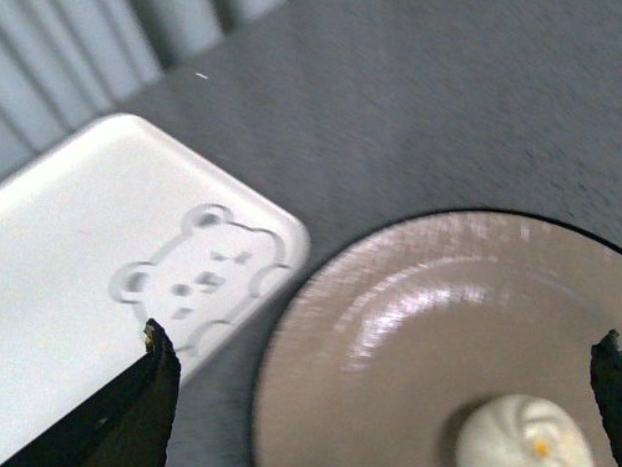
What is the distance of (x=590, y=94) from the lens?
0.399m

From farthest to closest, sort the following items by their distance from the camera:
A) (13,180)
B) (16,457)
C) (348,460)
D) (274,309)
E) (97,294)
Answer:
(13,180) > (97,294) > (274,309) > (348,460) > (16,457)

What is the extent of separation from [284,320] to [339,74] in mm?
297

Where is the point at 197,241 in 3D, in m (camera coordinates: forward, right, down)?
(0.373, -0.084, 0.006)

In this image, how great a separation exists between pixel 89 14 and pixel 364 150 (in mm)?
275

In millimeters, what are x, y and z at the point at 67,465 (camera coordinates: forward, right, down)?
(67, -33, 31)

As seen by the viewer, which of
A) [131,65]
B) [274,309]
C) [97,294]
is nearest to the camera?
[274,309]

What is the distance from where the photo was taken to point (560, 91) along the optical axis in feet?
1.332

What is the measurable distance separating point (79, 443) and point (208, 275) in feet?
0.930

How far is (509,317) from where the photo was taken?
0.867 feet

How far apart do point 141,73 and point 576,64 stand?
0.414 m

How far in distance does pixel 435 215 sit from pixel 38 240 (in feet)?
1.043

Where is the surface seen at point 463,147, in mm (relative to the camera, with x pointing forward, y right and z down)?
(385, 119, -66)

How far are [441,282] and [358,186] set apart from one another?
0.416 ft

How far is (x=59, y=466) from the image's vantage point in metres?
0.066

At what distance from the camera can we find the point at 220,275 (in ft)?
1.146

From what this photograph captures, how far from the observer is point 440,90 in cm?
43.5

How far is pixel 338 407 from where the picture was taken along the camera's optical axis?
9.81 inches

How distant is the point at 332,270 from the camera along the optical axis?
273mm

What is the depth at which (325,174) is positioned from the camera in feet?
1.299

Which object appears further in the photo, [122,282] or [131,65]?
[131,65]

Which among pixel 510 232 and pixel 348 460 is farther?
pixel 510 232

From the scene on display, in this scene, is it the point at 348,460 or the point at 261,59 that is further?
the point at 261,59
